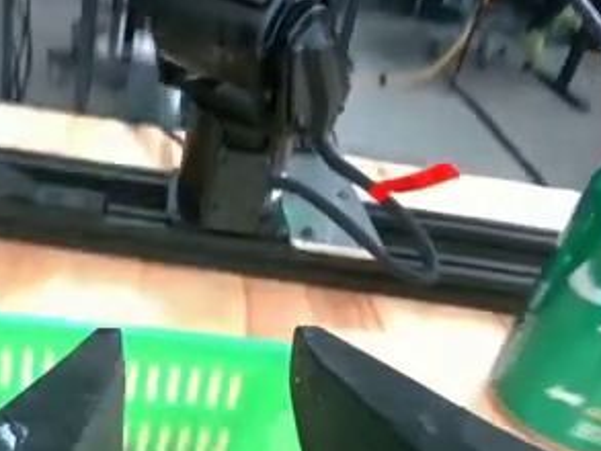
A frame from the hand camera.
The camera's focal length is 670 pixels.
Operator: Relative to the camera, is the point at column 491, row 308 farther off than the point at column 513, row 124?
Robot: no
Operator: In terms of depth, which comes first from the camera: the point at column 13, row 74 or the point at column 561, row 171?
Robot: point at column 13, row 74
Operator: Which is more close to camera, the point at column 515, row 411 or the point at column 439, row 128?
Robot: point at column 515, row 411
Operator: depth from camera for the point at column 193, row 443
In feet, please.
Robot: 0.8
